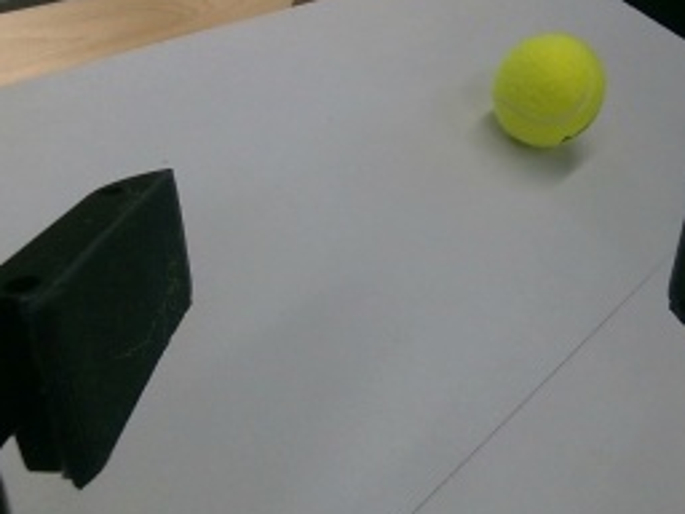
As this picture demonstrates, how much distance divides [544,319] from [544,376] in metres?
0.031

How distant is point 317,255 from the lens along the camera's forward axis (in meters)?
0.277

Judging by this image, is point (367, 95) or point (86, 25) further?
point (86, 25)

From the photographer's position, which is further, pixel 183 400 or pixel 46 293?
pixel 183 400

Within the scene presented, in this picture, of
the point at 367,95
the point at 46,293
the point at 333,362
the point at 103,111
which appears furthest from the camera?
the point at 367,95

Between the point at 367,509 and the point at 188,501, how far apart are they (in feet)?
0.201

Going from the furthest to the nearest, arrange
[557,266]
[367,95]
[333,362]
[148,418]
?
[367,95] > [557,266] > [333,362] > [148,418]

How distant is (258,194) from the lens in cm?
29.8

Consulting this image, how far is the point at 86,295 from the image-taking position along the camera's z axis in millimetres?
73

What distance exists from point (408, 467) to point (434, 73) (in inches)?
10.73

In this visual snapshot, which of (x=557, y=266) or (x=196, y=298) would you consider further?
(x=557, y=266)

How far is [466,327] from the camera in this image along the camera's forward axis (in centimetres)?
26.3

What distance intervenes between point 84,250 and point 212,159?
0.799 ft

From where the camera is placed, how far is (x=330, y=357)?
0.243 m

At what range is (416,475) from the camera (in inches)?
8.51

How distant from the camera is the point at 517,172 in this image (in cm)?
33.9

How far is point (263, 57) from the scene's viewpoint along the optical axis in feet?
1.231

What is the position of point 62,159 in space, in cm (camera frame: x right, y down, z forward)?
(-13.7, -4.8, 29.6)

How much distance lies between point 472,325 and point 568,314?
52 mm

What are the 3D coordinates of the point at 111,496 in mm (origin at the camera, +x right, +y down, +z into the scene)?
(-76, 79, 199)

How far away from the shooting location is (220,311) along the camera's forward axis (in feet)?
0.825

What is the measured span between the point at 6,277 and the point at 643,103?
1.472 ft

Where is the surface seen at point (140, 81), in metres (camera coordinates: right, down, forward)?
(-0.116, -0.102, 0.344)
